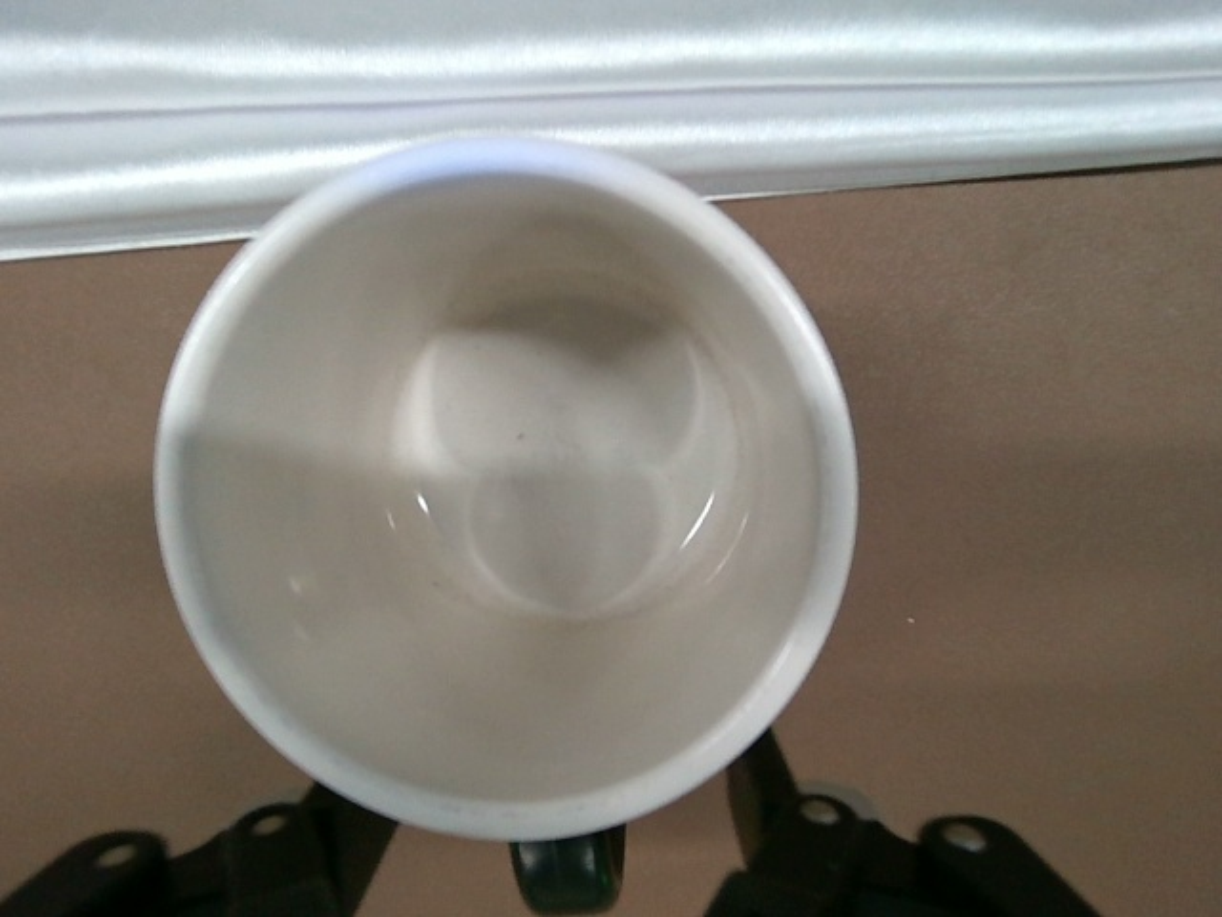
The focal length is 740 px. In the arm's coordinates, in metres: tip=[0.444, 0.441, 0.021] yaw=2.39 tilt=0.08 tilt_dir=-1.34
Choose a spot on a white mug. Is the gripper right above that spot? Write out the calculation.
White mug: at (506, 467)
Going straight down, the gripper lands at: (575, 701)
Gap right in the picture ≈ -0.014 m
Gap up in the picture ≈ 0.058 m
Picture right, in the arm's axes = (cos(yaw), sin(yaw)) = (cos(2.39), sin(2.39)) = (-0.731, 0.683)
Picture up, in the arm's axes = (-sin(yaw), cos(yaw)) = (-0.683, -0.731)
Move = gap right × picture right + gap up × picture up = -0.014 × (-0.731, 0.683) + 0.058 × (-0.683, -0.731) = (-0.029, -0.052) m
Target = tip + move = (0.444, 0.441) + (-0.029, -0.052) = (0.415, 0.389) m
Length of the move = √((-0.029)² + (-0.052)²) = 0.060 m
Lined up (within 0.02 m)? 0.060 ≥ 0.02, so no
